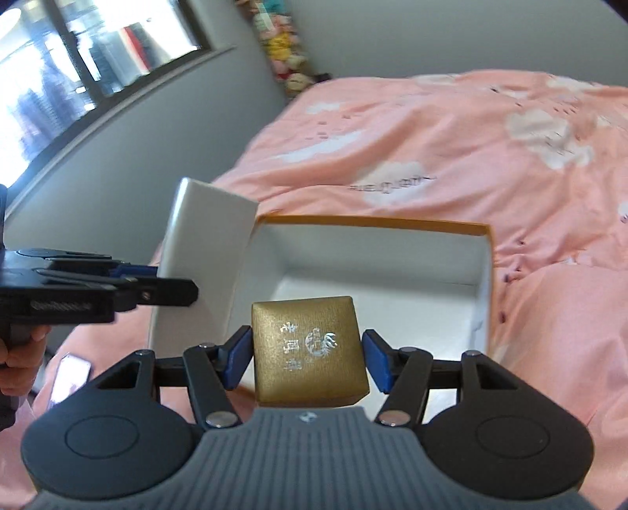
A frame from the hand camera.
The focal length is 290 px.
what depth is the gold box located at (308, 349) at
13.3 centimetres.
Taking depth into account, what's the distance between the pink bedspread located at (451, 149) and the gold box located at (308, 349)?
47.6 centimetres.
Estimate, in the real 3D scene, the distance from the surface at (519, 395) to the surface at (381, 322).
31.2 centimetres.
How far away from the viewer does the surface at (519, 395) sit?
5.6 centimetres.
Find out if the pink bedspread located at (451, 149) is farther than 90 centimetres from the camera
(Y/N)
N.
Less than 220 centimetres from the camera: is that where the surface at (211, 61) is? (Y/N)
Y.
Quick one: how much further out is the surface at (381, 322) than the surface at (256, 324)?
22.3 centimetres.
